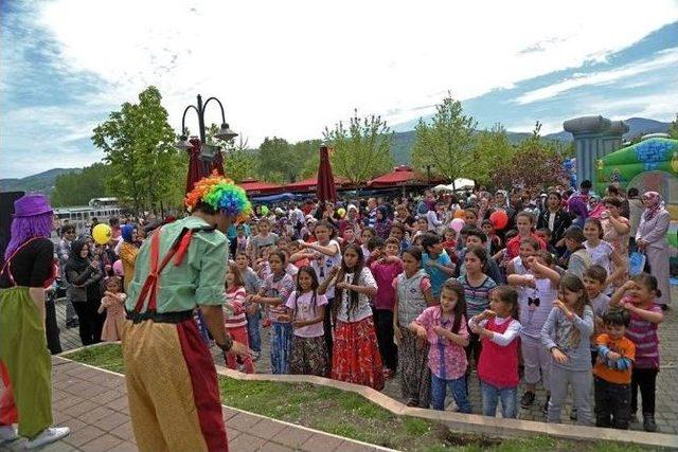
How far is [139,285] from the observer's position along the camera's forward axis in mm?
2555

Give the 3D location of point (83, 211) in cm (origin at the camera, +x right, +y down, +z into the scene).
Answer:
(-2577, -149, 4562)

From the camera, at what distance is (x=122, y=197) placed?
100 feet

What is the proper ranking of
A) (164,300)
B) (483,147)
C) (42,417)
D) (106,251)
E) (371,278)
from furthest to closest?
(483,147) > (106,251) > (371,278) > (42,417) > (164,300)

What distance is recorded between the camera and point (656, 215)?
7039mm

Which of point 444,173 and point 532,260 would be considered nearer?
point 532,260

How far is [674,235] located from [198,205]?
10.7 metres

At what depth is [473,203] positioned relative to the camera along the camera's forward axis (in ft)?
38.2

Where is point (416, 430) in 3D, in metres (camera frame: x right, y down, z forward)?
(0.61, 1.59, 3.53)

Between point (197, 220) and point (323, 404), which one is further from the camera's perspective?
point (323, 404)

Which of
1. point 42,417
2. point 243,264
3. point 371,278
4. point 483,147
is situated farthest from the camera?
point 483,147

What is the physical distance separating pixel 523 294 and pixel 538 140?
38.3 m

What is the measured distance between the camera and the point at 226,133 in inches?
376

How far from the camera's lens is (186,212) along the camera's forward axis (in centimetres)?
323

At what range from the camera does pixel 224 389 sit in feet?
15.3

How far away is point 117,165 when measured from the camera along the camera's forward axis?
29391 mm

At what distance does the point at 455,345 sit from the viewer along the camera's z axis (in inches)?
157

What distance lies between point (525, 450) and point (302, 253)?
12.1 feet

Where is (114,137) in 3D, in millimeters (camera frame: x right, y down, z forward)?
(-14384, -5713, 29078)

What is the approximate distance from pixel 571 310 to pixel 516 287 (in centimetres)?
83

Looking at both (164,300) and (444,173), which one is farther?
(444,173)

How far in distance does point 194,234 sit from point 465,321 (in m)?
2.57

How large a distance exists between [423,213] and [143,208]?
26.4 meters
